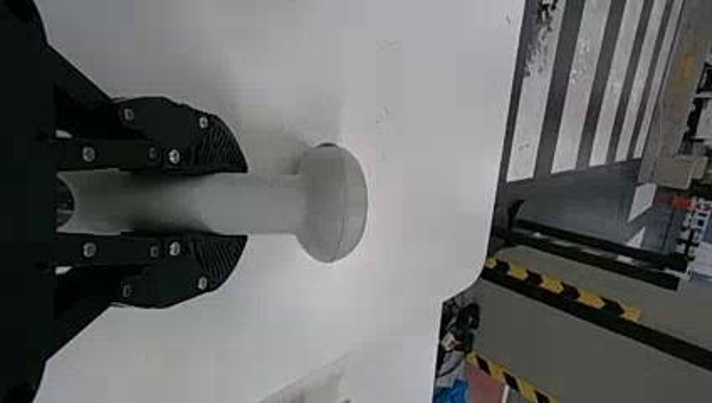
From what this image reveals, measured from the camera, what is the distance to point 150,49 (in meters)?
0.17

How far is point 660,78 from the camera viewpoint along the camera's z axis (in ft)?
13.40

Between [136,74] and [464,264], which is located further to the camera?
[464,264]

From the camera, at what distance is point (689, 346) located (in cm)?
96.8

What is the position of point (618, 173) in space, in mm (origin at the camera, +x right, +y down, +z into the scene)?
(2700, -275, 3800)

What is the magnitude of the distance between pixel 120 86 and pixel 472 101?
11.50 inches

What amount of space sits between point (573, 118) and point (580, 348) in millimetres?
1578

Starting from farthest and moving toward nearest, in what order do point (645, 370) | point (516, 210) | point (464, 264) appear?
point (516, 210), point (645, 370), point (464, 264)

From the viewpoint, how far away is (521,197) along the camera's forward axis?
2.29m

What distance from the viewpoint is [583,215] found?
3312mm

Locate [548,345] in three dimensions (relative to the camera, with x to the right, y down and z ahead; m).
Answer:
(1.026, 0.800, 1.992)

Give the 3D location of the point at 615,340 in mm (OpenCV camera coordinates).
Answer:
(1239, 685, 1765)

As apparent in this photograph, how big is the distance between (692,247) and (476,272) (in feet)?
41.15

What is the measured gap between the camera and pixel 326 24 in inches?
8.99

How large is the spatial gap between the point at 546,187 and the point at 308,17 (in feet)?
8.80

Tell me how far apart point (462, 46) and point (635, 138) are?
4708mm

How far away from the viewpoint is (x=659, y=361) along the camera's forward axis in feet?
5.40

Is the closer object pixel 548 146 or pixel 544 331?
pixel 544 331

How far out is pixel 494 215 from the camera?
2064 millimetres

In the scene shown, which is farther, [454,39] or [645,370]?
[645,370]

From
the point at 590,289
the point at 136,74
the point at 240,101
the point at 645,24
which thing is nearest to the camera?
the point at 136,74

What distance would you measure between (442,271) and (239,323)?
0.22 metres

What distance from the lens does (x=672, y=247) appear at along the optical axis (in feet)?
29.42
